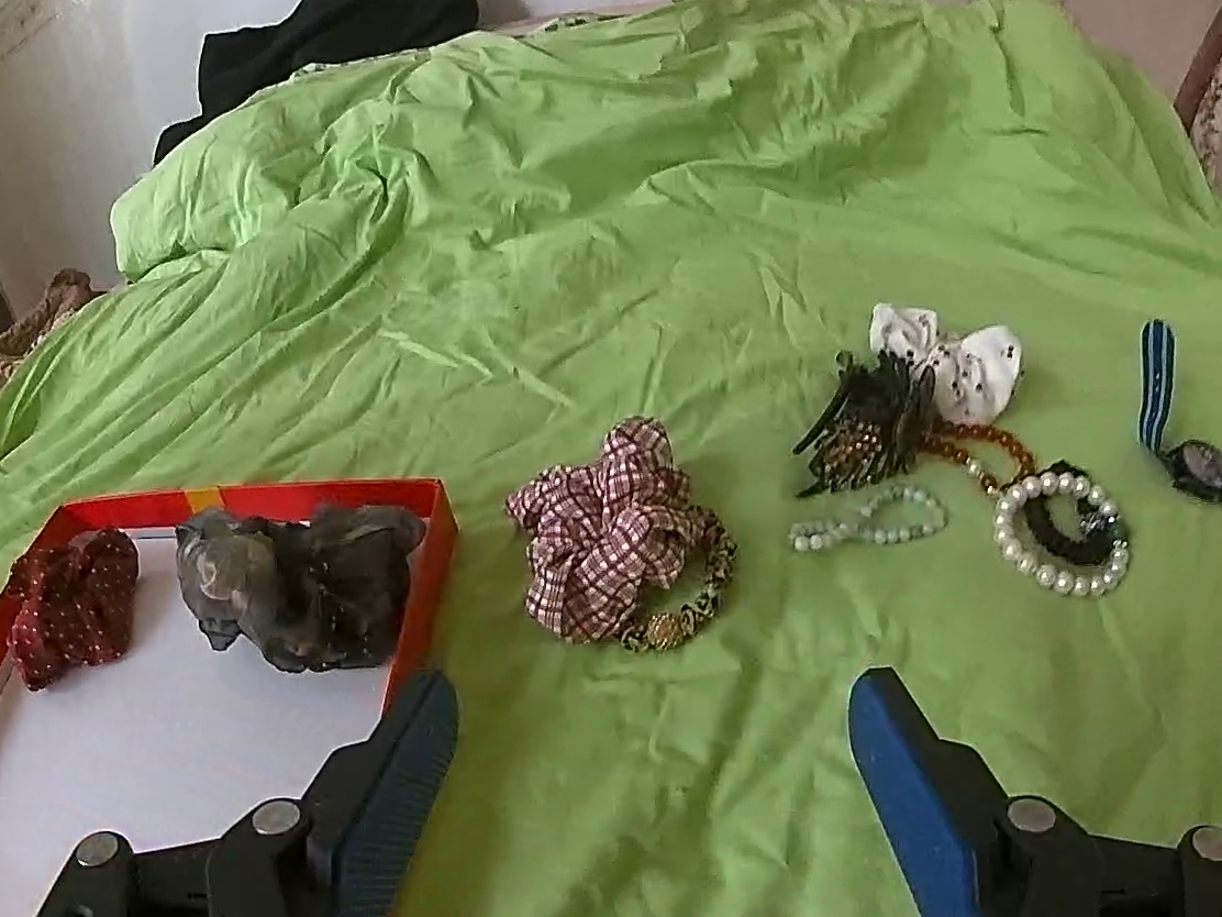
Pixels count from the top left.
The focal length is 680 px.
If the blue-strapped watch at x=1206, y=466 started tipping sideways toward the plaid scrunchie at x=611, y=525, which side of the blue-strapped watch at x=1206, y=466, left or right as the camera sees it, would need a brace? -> Left
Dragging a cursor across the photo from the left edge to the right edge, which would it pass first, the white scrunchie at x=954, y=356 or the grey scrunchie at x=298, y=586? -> The grey scrunchie
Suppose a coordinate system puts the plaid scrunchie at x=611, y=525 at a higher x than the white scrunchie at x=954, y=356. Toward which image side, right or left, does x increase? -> Left
